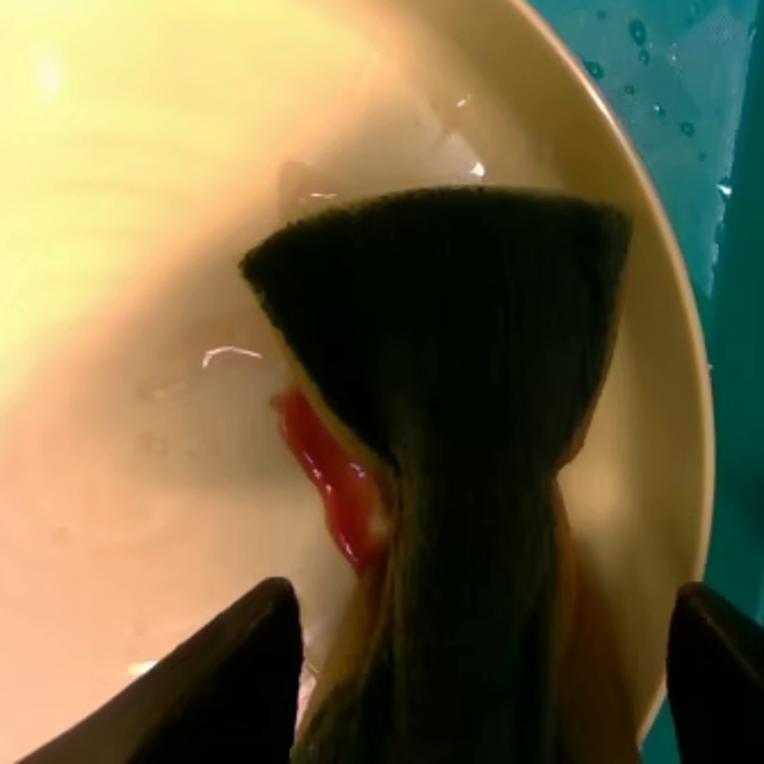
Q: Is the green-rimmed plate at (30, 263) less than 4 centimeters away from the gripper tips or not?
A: no
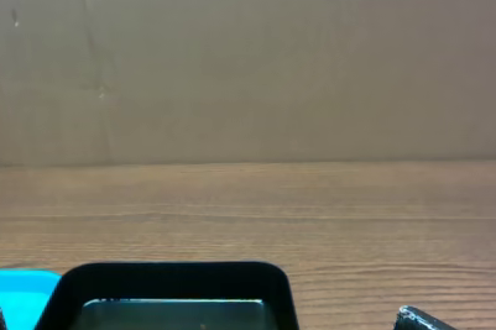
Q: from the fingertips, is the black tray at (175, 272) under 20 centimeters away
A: no
